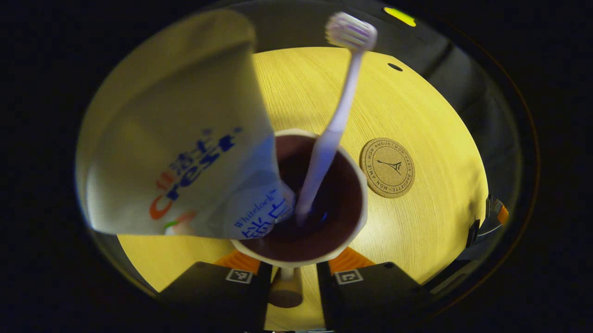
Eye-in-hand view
Query: Please report the distance between the lens and the spot at pixel (298,273). Measure in centimeters.
Result: About 13.5 cm.
Query: From the camera's point of view, is the spot at pixel (280,120) or the spot at pixel (221,252) farther away?
Result: The spot at pixel (280,120).
Query: What's the distance to the spot at pixel (302,282) from the camera position, in centimeters?
Result: About 13.0 cm.
Query: How far from the spot at pixel (302,282) is the spot at pixel (380,196), in centimeters?
Result: About 15.5 cm.
Query: Give me the depth of the spot at pixel (369,251). Measure in centimeters.
Result: About 14.1 cm.
